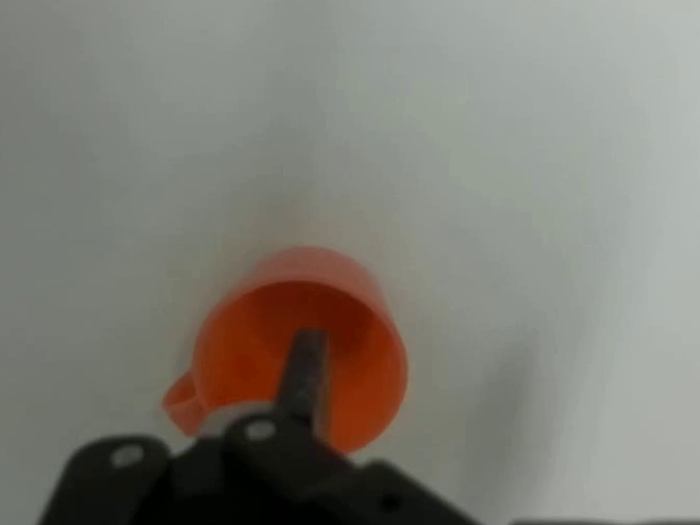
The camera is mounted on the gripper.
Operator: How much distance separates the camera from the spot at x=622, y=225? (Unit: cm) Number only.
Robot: 22.2
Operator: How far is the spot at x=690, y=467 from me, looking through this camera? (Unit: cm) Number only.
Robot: 25.5
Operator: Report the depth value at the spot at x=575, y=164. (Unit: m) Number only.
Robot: 0.216
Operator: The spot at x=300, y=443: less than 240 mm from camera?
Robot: Yes.
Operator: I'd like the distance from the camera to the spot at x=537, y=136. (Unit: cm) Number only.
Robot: 21.3
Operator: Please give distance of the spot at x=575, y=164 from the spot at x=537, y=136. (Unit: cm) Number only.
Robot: 1.4
